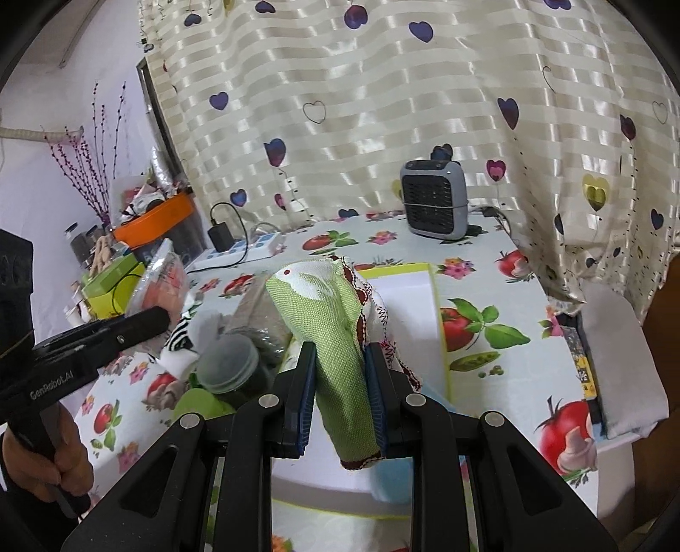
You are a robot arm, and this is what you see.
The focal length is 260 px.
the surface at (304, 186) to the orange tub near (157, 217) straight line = 410 millimeters
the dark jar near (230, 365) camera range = 225 millimeters
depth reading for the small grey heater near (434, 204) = 382 millimeters
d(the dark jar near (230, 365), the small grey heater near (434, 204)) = 362 millimeters
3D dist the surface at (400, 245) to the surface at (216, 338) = 327 millimeters
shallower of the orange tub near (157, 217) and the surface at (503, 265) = the surface at (503, 265)
